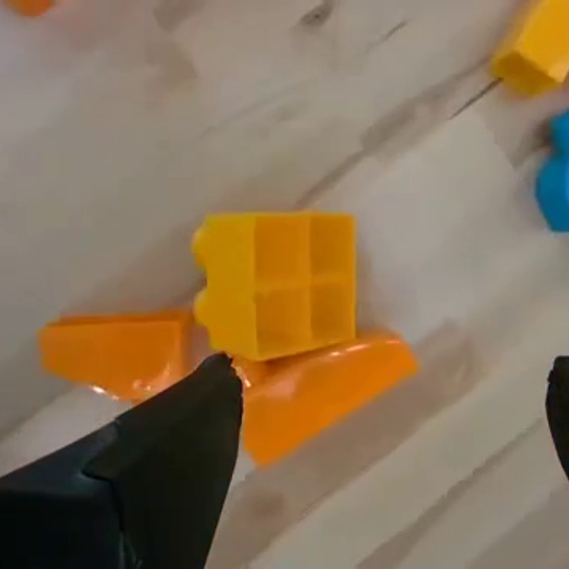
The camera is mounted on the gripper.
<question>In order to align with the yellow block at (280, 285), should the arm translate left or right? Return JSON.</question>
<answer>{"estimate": "left"}</answer>
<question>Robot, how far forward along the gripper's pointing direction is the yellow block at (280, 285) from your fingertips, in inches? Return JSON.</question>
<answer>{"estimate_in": 5}</answer>
